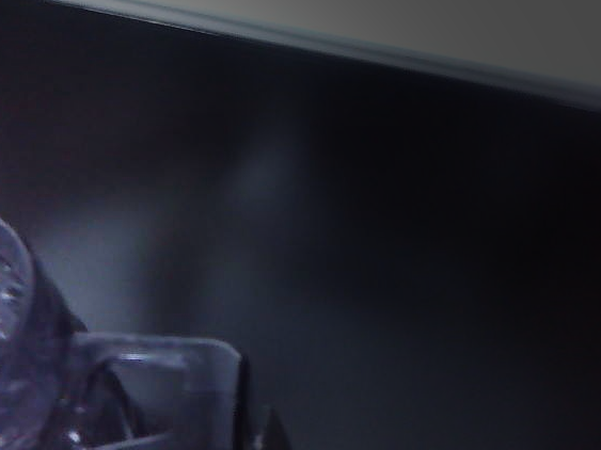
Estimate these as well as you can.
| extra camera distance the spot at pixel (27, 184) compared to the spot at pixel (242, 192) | 4.5 cm |
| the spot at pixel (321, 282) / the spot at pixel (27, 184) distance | 18.9 cm |
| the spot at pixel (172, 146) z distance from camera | 25.5 cm |
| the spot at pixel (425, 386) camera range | 27.7 cm |
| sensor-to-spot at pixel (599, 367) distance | 24.0 cm |
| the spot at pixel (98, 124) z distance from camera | 26.0 cm |
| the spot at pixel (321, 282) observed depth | 26.3 cm |
